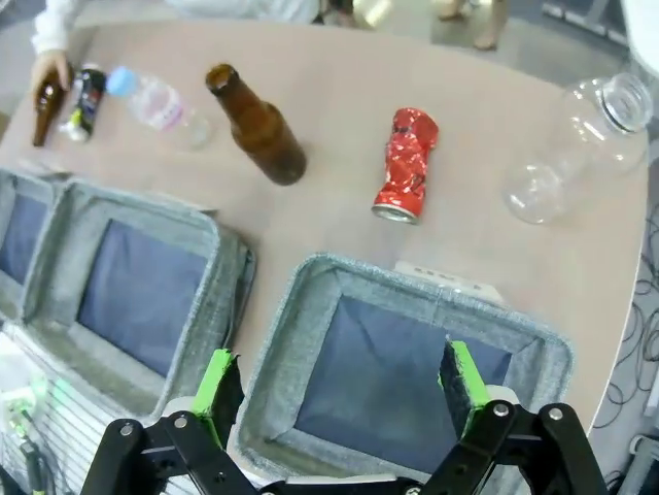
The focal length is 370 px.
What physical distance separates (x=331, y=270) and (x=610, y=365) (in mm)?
356

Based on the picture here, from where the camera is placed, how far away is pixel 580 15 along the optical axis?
3.923 feet

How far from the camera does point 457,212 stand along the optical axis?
1.330 ft

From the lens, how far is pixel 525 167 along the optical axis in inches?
15.68

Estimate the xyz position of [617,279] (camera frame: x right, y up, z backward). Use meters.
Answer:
(0.348, -0.031, -0.358)

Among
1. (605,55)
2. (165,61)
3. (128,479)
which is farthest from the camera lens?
(605,55)

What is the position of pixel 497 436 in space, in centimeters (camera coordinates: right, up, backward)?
(4.7, -5.0, -8.8)

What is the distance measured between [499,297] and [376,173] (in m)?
0.199

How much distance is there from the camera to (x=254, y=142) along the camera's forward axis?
0.338 meters

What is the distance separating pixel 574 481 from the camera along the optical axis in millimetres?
65

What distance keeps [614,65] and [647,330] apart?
1.149m

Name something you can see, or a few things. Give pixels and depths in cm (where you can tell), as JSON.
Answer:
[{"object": "crushed red can", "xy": [404, 165], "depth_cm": 38.2}, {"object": "basket", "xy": [360, 282]}]

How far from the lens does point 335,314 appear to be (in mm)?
402

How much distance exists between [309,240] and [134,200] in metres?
0.215

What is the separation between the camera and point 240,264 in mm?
403

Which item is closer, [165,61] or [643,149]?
[643,149]

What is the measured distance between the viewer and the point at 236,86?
0.910 ft
